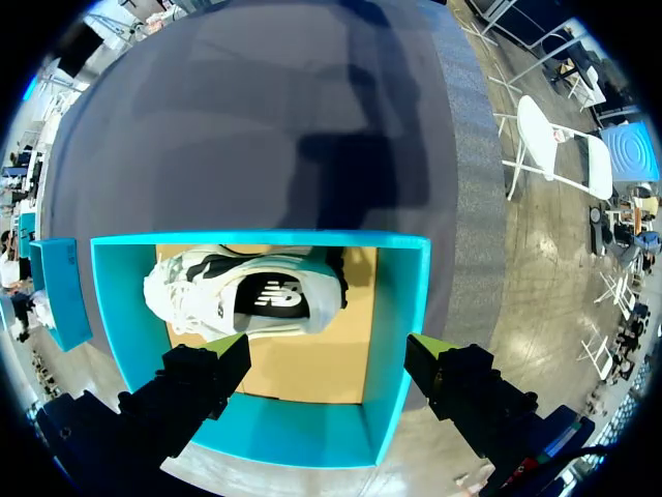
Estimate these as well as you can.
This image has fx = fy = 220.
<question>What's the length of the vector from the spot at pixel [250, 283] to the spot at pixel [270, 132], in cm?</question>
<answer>20.7</answer>
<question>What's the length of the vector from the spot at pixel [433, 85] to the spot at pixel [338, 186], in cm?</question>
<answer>25.6</answer>
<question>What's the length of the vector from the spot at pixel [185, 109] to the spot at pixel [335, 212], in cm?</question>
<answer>32.6</answer>
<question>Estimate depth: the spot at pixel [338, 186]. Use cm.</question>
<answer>27.7</answer>
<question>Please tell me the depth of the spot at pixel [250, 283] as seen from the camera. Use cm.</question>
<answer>24.7</answer>
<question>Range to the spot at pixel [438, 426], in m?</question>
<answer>1.258</answer>
